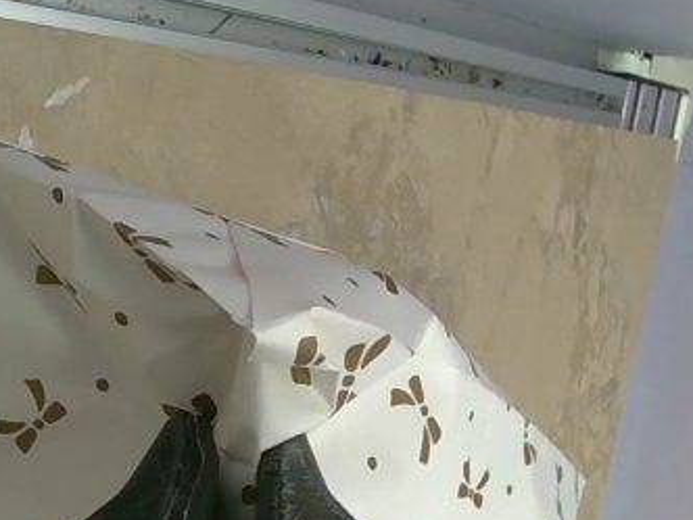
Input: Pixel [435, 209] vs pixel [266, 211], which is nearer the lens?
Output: Pixel [266, 211].
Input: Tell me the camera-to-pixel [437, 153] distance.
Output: 0.360m.
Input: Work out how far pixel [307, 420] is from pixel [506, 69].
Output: 0.302m.
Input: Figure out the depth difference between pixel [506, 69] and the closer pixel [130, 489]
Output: 0.317m.
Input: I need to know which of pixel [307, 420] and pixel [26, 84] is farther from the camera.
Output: Pixel [26, 84].
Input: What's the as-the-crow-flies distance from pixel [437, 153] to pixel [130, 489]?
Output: 0.270m.
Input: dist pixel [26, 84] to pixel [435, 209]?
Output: 0.188m.
